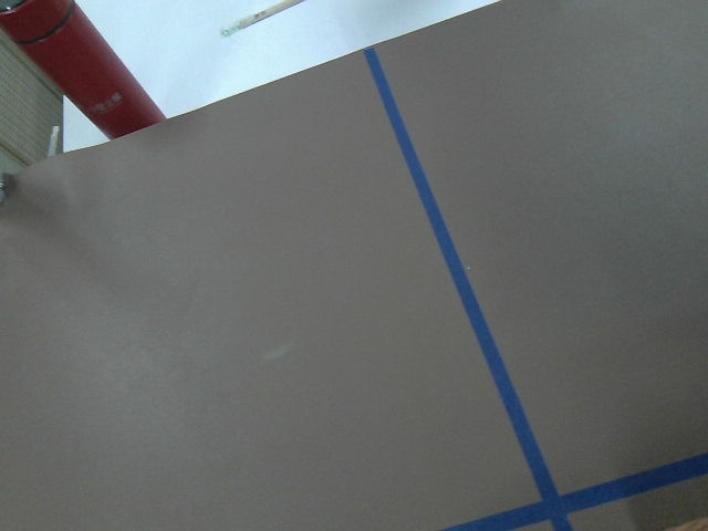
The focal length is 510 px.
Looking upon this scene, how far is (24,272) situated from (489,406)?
0.43m

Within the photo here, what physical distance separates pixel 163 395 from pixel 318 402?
0.13 meters

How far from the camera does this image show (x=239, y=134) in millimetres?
477

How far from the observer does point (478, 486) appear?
325 mm

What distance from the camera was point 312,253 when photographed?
0.41m

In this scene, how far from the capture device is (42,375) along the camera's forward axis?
43.8cm

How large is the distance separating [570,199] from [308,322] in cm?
21.5

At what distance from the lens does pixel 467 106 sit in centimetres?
42.5

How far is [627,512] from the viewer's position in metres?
0.30

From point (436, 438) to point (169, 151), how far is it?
35.6 centimetres

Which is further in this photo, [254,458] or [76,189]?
[76,189]

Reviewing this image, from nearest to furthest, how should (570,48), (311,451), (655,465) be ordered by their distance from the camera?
(655,465) < (311,451) < (570,48)

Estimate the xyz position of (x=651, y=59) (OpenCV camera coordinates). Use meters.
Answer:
(0.232, -0.163, 0.399)

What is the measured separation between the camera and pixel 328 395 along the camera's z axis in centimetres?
37.0

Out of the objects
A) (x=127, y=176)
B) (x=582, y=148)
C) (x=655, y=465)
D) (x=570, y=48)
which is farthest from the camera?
(x=127, y=176)

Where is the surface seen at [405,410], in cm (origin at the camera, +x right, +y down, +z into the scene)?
(3.5, 9.8, 35.2)

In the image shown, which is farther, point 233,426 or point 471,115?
point 471,115

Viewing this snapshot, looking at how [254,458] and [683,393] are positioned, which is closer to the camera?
[683,393]

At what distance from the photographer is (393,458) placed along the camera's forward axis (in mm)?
343

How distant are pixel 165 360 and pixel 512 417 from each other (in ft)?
0.88

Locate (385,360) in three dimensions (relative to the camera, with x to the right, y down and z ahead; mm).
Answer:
(23, 66, 368)

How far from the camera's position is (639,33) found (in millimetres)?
409

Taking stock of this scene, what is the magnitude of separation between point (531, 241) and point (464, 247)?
0.05 m
